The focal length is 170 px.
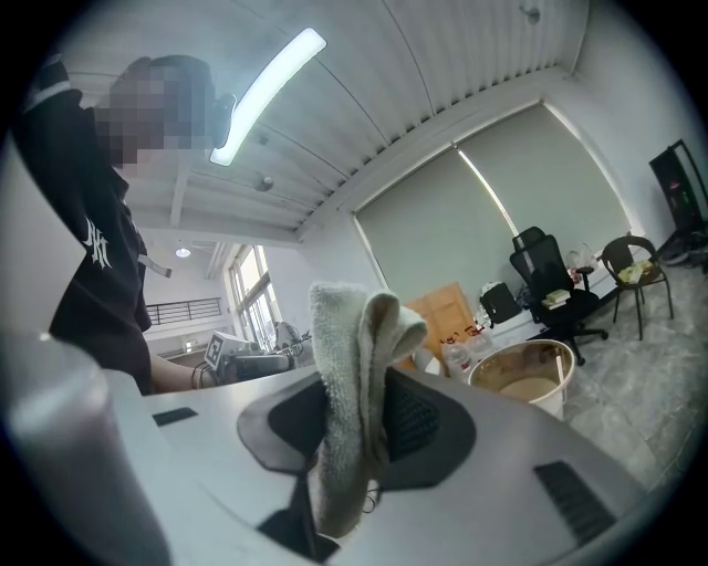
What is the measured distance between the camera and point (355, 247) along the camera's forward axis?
7.958 feet

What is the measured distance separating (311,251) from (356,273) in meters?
1.03

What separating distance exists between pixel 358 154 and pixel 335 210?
3.040 ft

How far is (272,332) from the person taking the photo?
4.33m

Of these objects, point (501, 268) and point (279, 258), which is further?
point (279, 258)

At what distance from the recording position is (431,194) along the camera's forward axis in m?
1.98

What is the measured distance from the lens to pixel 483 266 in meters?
1.74

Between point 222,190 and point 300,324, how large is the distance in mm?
2576

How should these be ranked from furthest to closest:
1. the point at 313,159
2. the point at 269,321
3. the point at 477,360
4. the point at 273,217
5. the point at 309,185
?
the point at 269,321
the point at 273,217
the point at 309,185
the point at 313,159
the point at 477,360

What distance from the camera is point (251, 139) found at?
116.0 cm

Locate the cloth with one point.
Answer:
[352, 366]

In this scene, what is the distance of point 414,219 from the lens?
84.29 inches

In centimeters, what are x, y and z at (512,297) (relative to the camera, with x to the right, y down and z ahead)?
(173.3, 17.8, 146.1)

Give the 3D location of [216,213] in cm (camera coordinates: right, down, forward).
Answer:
(-186.6, -90.6, 174.7)

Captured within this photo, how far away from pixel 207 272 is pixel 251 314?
3.51 metres

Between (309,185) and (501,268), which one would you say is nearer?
(501,268)

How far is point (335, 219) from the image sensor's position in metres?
2.60

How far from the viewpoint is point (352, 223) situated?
2471mm

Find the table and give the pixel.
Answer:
(509, 453)
